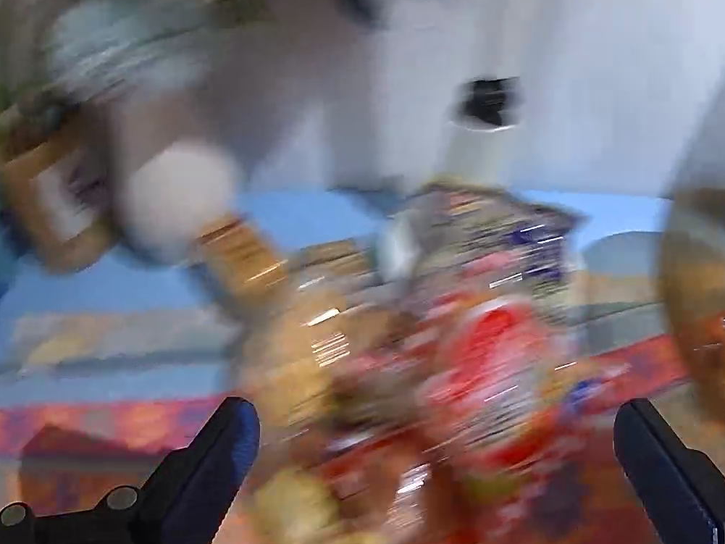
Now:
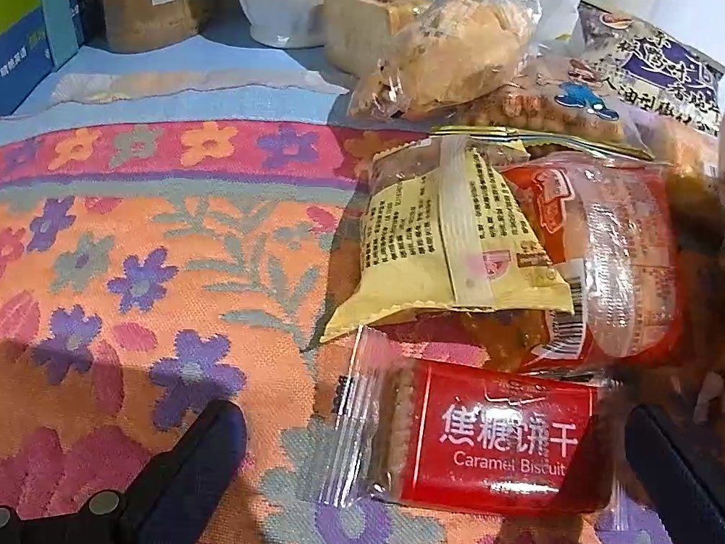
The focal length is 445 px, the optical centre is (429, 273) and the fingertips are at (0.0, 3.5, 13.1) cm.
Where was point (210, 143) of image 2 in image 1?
[148, 423]
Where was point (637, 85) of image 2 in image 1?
[477, 280]
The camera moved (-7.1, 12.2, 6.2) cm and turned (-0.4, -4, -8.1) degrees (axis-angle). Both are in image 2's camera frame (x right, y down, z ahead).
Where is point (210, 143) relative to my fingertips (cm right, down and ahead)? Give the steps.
Match in image 1: (148, 423)
Lens distortion: too large to triangulate
Depth ~ 16.8 cm
Right of the camera ~ -9.4 cm
Down from the camera ~ -5.6 cm
From the fingertips = (right, down, depth) - fingertips = (-9.4, -5.6, 16.8) - (0.0, 3.5, 13.1) = (-9.4, -9.1, 3.7) cm
Between the fingers? no
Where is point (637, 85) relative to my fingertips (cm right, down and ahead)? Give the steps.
Match in image 1: (477, 280)
Lens distortion: too large to triangulate
Depth ~ 21.8 cm
Right of the camera ~ 11.8 cm
Down from the camera ~ -10.7 cm
From the fingertips = (right, down, depth) - fingertips = (11.8, -10.7, 21.8) - (0.0, 3.5, 13.1) = (11.8, -14.2, 8.7) cm
Between the fingers? no
